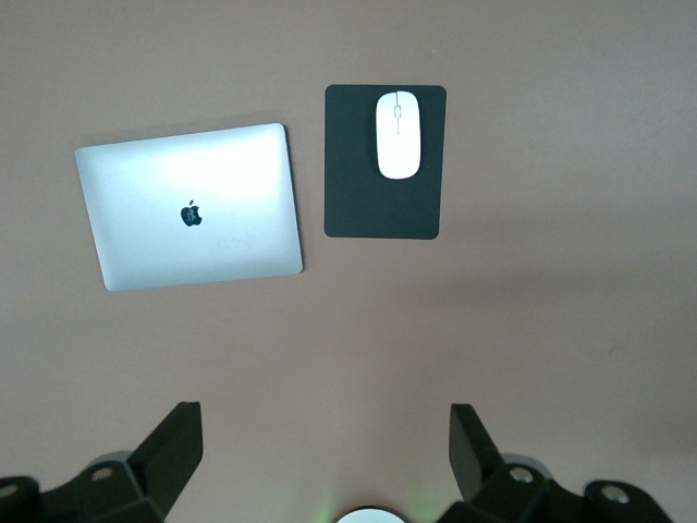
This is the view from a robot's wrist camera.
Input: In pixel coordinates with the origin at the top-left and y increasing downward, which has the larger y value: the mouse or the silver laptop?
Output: the silver laptop
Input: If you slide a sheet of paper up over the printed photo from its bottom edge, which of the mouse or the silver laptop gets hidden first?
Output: the silver laptop
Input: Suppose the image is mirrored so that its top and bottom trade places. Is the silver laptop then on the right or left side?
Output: left
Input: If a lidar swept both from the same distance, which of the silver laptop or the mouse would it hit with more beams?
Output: the silver laptop
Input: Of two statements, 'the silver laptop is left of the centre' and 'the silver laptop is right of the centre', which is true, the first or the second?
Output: the first
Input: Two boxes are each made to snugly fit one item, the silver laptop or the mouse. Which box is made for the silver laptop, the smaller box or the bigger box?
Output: the bigger box
